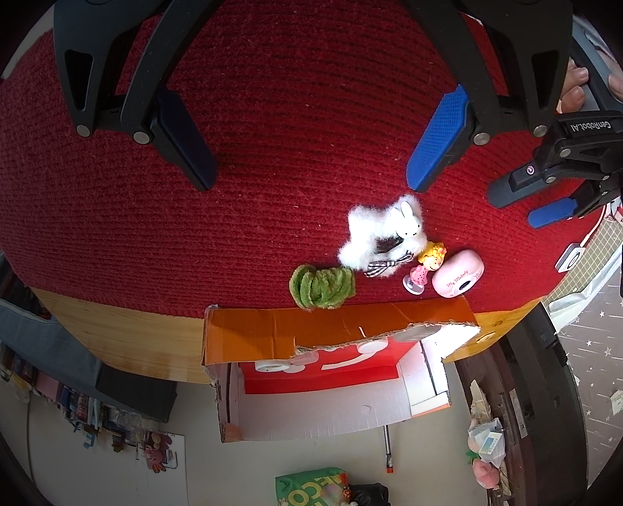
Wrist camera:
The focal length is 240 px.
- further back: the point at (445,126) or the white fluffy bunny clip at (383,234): the white fluffy bunny clip at (383,234)
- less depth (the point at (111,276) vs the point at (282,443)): the point at (111,276)
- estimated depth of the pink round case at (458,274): 173 mm
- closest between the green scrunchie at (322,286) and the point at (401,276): the green scrunchie at (322,286)
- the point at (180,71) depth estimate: 72 mm
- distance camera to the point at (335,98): 94 mm
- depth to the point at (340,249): 160 mm
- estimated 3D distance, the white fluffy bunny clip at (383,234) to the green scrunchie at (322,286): 50 mm
